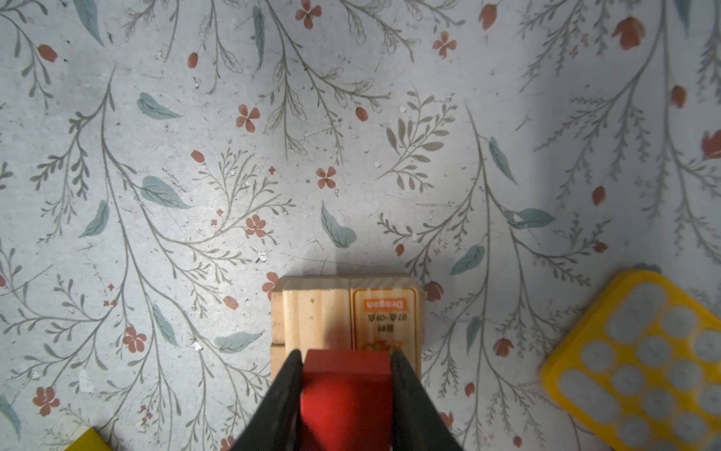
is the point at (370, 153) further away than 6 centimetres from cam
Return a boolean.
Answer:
true
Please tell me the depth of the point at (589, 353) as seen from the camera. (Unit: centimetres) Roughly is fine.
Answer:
14
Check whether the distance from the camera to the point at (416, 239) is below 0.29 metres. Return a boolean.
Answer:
true
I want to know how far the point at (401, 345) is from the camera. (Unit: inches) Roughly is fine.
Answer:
4
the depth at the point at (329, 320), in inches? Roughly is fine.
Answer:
4
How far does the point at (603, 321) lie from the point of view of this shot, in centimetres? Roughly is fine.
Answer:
14
